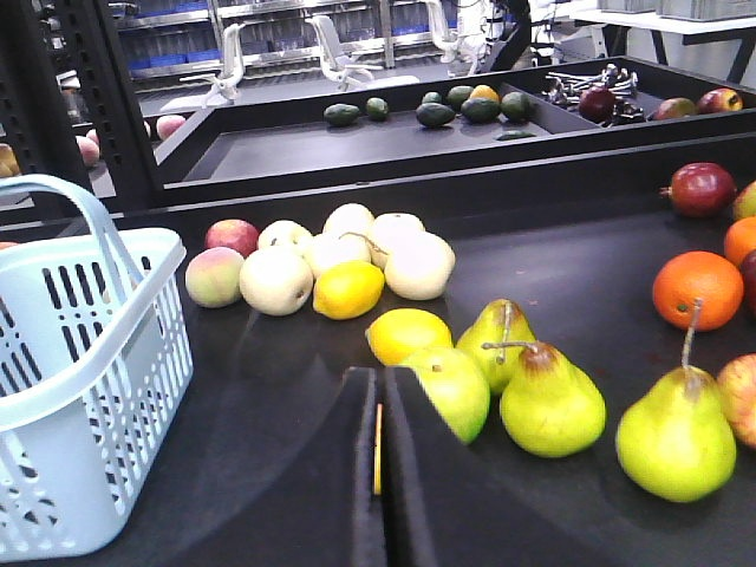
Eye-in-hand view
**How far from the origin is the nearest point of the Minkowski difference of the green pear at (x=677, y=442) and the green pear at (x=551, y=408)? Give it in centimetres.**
1.2

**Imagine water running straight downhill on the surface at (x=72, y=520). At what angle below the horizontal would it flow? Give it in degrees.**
86

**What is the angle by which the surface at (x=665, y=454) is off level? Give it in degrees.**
56

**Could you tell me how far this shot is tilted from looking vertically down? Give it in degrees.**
62

